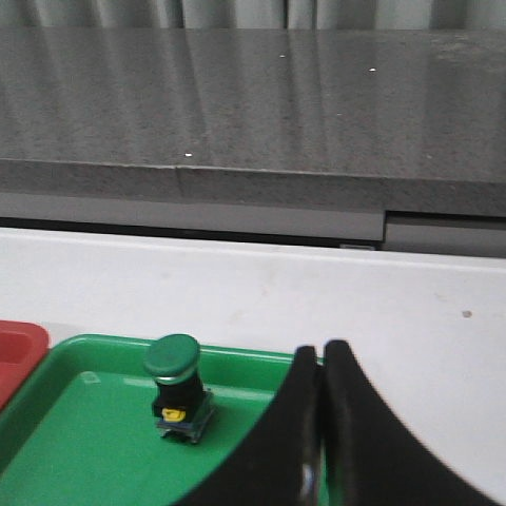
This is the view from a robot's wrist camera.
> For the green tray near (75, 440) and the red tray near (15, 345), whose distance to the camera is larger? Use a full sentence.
Of the green tray near (75, 440) and the red tray near (15, 345), the one farther from the camera is the red tray.
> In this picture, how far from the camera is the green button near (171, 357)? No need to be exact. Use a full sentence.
The camera sees the green button near (171, 357) at a depth of 14in.
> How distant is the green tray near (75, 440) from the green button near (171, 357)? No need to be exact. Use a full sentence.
The green button near (171, 357) and the green tray near (75, 440) sit about 4in from each other.
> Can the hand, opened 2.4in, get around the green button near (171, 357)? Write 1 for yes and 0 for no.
1
